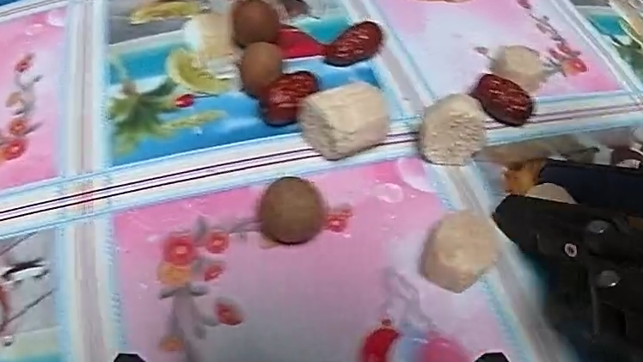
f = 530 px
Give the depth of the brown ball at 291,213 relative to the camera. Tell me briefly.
Close to 16.7 cm.
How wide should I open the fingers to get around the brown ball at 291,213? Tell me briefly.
2.1 cm or so.
